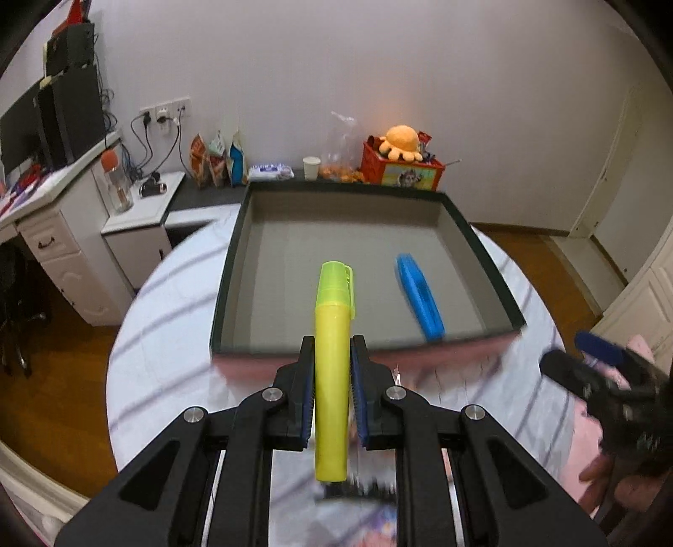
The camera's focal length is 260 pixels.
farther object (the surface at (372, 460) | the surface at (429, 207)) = surface at (429, 207)
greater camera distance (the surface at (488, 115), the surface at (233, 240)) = surface at (488, 115)
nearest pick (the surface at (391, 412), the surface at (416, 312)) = surface at (391, 412)
